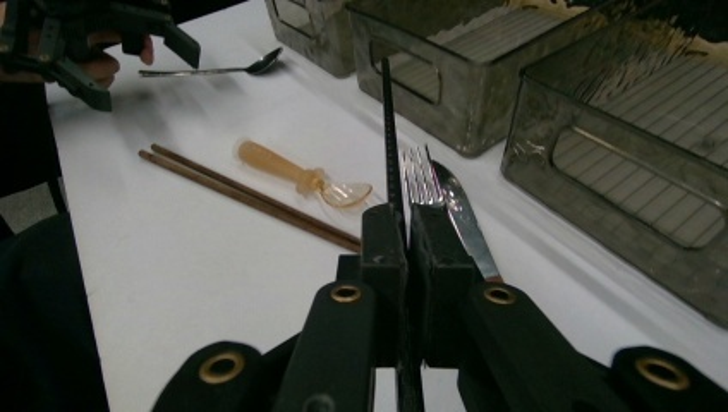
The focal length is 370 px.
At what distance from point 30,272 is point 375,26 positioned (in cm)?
35.1

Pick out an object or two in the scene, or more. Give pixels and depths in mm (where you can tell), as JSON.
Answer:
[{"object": "dark chopstick", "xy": [388, 136]}, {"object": "knife", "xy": [464, 222], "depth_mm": 235}, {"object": "fork", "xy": [419, 179]}]

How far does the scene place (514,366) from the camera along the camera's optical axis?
0.052 metres

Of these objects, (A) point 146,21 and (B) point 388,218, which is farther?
(A) point 146,21

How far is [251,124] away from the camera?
13.57 inches

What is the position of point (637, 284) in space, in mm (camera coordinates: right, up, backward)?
(147, -42, -199)

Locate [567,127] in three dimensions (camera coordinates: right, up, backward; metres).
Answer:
(0.108, 0.041, -0.196)

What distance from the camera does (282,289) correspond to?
0.224m

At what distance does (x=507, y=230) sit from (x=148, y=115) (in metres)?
0.358

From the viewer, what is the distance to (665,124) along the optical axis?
274mm

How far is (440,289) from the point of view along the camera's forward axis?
72 mm

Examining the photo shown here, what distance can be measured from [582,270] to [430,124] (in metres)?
0.149

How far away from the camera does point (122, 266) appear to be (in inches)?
9.82

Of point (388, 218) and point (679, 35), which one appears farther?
point (679, 35)

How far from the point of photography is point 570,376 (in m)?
0.050

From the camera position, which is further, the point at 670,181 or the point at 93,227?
the point at 93,227

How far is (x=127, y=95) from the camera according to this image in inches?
16.26

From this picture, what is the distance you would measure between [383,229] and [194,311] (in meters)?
0.179
